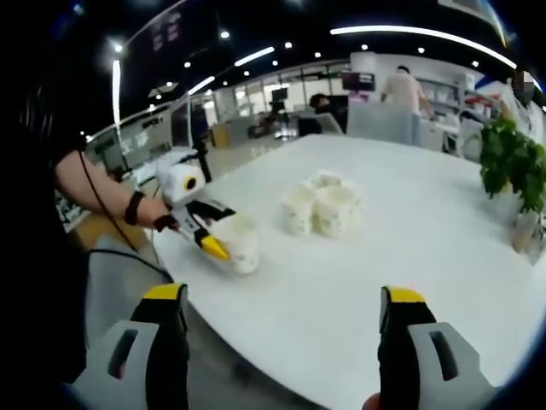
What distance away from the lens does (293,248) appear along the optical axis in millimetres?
349

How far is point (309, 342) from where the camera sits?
18.9 centimetres

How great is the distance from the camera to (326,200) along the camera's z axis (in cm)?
32.5

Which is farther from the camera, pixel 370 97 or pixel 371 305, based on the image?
pixel 370 97

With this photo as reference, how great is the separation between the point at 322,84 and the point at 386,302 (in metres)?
5.657

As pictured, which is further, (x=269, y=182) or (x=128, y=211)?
(x=269, y=182)

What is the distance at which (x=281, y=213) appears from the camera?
455 mm

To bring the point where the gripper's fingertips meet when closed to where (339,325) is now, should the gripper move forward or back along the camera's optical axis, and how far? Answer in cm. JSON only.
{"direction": "forward", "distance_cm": 7.6}

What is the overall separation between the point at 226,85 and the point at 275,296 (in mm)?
6289

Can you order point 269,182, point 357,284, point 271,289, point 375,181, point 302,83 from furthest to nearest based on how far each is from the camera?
point 302,83 → point 269,182 → point 375,181 → point 271,289 → point 357,284

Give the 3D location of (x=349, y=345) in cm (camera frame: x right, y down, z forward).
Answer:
(8.8, 17.8, 17.4)

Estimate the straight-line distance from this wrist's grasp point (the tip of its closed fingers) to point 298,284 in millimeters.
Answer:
163

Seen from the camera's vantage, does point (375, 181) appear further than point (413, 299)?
Yes

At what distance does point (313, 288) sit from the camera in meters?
0.265

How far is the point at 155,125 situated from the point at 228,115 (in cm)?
240.5

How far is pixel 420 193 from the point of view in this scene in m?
0.434

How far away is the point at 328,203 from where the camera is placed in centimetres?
31.5

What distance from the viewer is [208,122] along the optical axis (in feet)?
16.278

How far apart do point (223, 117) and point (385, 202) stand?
587.2 cm

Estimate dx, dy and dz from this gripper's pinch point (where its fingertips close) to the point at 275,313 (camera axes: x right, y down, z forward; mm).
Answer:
(-20, 100, 109)

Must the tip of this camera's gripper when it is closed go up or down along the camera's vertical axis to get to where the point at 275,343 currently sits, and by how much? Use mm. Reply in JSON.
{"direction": "down", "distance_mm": 127}

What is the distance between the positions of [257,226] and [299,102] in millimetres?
5396

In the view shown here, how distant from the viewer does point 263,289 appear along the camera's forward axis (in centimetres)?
27.7

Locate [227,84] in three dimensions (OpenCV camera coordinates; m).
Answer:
(-1.755, -4.009, 4.689)

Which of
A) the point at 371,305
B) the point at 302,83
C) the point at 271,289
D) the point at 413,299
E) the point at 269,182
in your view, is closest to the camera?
the point at 413,299

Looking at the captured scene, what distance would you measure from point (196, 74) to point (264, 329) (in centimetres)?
585.6

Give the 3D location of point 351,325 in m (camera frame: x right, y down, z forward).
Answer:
(0.096, 0.161, 0.197)
